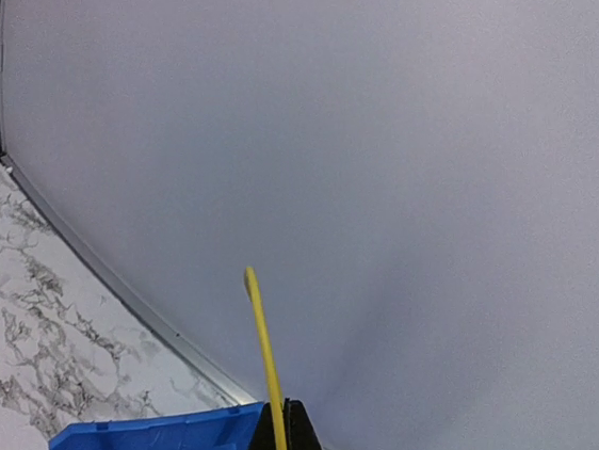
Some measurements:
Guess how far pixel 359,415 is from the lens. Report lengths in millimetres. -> 393 millimetres
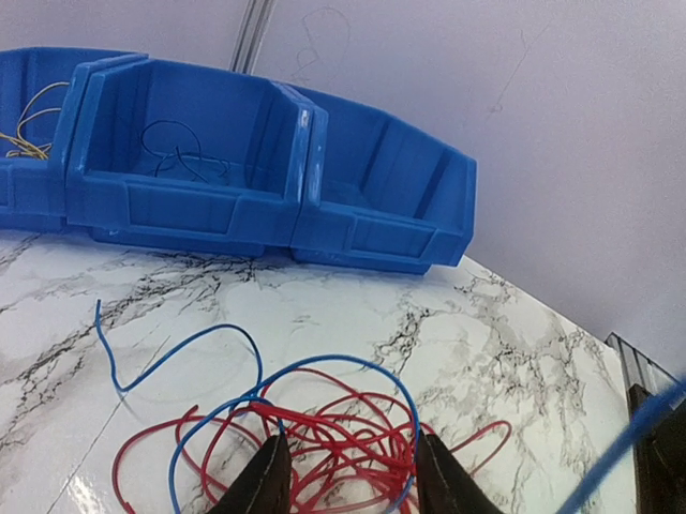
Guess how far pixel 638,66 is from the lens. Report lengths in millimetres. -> 284 millimetres
